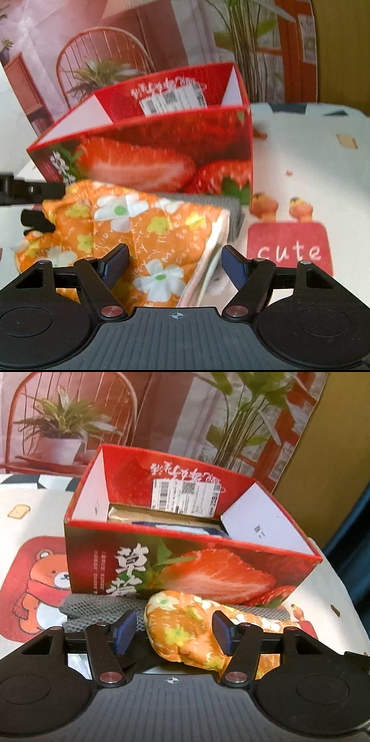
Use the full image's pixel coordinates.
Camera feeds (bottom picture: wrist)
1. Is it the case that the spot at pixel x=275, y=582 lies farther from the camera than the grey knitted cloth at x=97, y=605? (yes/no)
yes
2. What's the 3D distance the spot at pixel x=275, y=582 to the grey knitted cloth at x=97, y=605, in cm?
approximately 20.3 cm
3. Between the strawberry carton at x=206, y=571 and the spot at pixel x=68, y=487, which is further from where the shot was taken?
the spot at pixel x=68, y=487
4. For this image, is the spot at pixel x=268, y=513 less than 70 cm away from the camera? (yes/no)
yes
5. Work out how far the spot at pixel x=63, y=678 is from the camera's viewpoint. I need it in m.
approximately 0.050 m
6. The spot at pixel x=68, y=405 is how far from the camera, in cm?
approximately 37.9 cm
